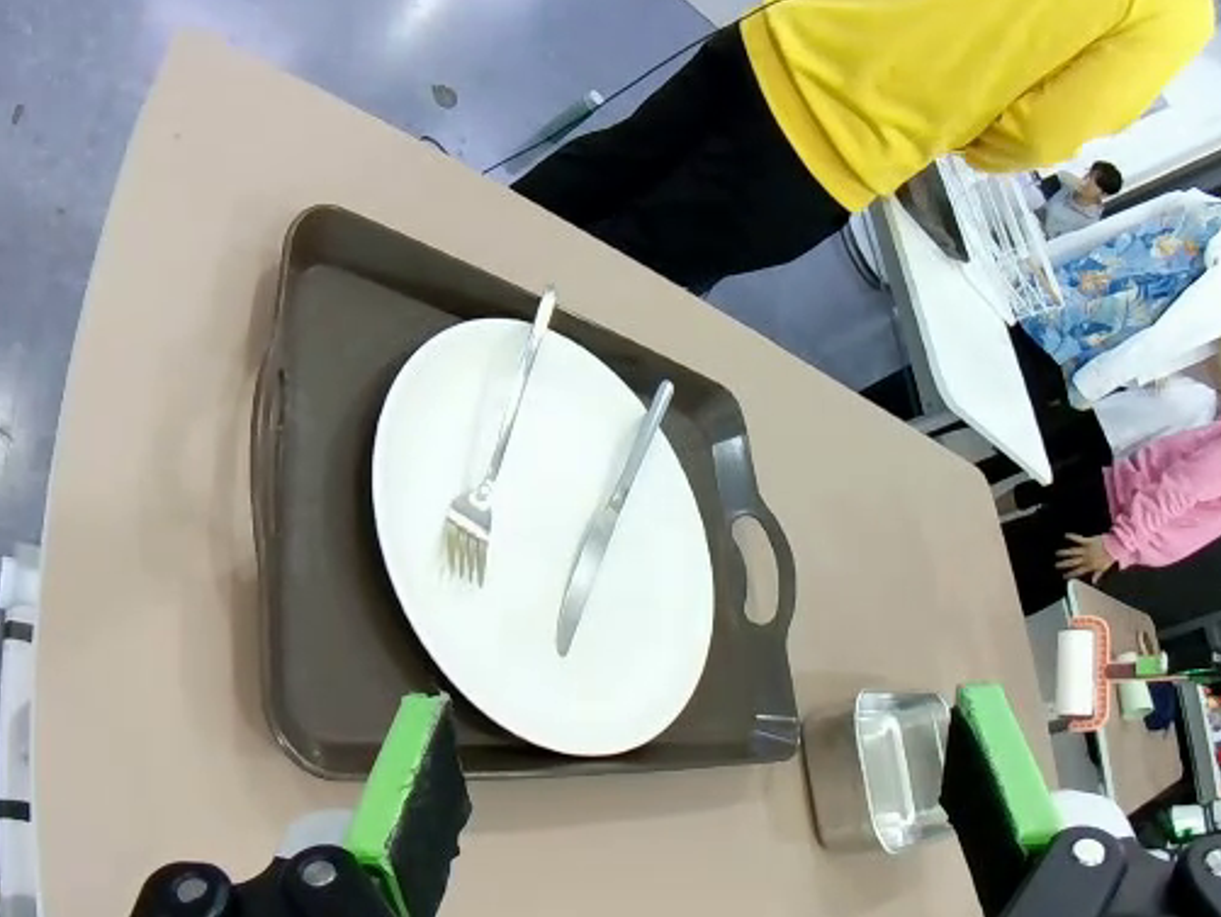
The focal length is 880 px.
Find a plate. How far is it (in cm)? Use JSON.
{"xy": [536, 577], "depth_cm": 47.9}
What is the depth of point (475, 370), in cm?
48.3
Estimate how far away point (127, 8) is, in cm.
123.3
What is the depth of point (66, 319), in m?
1.039
